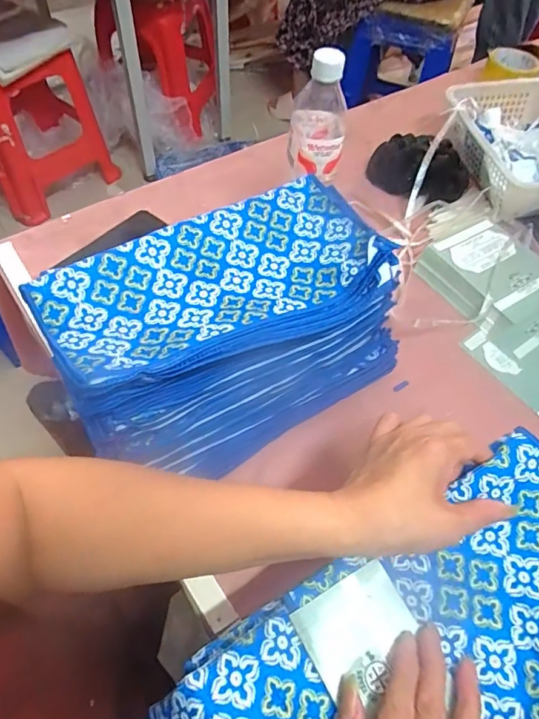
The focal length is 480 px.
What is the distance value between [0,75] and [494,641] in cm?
160.7

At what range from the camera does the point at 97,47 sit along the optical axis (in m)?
1.751

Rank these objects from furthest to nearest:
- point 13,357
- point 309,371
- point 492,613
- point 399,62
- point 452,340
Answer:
point 399,62
point 13,357
point 452,340
point 309,371
point 492,613

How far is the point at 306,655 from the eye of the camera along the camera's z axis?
0.315 m

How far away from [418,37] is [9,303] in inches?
59.97

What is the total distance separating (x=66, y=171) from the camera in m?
1.656

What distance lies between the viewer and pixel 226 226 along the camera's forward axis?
18.05 inches

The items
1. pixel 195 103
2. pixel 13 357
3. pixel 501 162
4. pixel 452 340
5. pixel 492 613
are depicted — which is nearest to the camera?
pixel 492 613

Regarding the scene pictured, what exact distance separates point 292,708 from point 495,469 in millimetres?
210

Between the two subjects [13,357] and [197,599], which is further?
[13,357]

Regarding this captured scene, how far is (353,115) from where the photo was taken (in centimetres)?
86.8

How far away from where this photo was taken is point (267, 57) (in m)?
2.227

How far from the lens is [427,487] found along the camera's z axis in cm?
30.8

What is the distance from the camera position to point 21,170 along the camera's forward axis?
1.527 m

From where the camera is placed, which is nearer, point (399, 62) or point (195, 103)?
point (195, 103)

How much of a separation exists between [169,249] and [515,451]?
33.0 cm

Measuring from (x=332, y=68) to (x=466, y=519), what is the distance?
0.449 meters

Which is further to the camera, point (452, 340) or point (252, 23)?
point (252, 23)

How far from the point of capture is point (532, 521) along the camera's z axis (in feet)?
1.165

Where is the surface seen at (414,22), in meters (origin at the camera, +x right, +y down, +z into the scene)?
(0.458, -1.065, 1.518)

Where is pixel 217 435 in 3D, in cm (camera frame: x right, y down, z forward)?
(-4.8, 7.0, 44.3)

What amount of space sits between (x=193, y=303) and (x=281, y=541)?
0.219 metres

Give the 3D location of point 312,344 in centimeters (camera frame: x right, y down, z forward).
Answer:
(4.2, -1.4, 46.6)
